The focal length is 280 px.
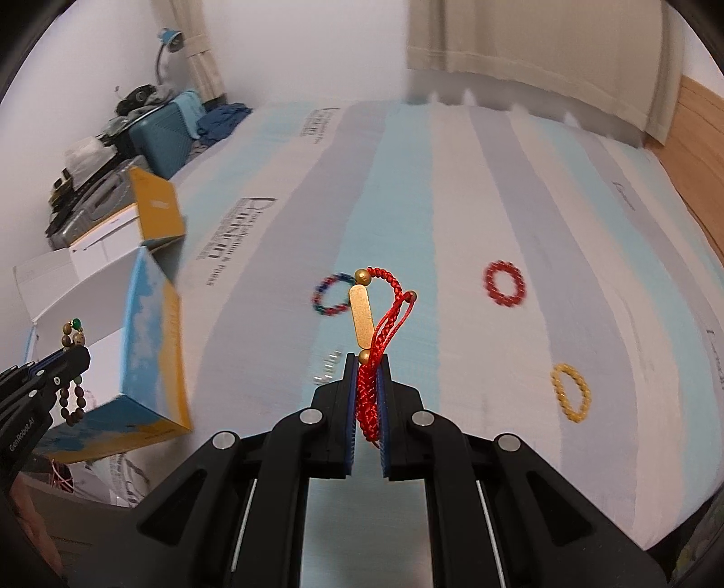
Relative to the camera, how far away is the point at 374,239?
0.44 meters

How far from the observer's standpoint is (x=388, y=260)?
16.06 inches

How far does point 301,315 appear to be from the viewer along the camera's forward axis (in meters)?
0.35

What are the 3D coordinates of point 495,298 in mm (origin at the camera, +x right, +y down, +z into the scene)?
(168, 5, 350)

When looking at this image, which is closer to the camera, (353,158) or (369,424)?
(369,424)

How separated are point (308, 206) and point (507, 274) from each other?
14.96 inches

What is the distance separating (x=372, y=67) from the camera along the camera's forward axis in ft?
2.68

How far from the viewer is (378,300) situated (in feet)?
1.18

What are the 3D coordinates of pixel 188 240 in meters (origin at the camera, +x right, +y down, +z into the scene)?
(-0.376, -0.112, 0.481)

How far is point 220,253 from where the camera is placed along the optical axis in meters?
0.44

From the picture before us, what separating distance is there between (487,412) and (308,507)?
20.7 cm

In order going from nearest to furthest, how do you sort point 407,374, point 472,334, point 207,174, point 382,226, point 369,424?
1. point 369,424
2. point 407,374
3. point 472,334
4. point 382,226
5. point 207,174

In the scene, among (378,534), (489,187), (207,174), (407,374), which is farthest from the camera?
(207,174)

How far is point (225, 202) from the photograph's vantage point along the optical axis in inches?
22.24

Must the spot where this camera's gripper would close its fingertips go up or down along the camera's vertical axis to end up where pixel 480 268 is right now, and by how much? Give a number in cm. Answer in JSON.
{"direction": "up", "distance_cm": 7.5}

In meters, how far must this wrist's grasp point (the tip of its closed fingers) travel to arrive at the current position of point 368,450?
0.16

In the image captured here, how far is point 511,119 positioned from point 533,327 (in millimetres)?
889

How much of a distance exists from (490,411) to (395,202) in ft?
1.30

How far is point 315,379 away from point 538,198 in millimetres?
581

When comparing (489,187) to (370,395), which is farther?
(489,187)

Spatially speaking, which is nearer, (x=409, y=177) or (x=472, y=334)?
(x=472, y=334)

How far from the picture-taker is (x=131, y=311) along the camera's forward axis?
0.22 metres

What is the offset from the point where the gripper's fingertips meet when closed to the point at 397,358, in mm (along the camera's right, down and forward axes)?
(29, 35, 177)

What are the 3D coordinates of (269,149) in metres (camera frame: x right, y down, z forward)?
(-0.309, -0.447, 0.736)

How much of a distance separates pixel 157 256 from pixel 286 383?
1.410ft

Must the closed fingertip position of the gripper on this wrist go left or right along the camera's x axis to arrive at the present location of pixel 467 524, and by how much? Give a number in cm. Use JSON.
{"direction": "right", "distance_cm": 1.8}

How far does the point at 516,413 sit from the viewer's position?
0.25 meters
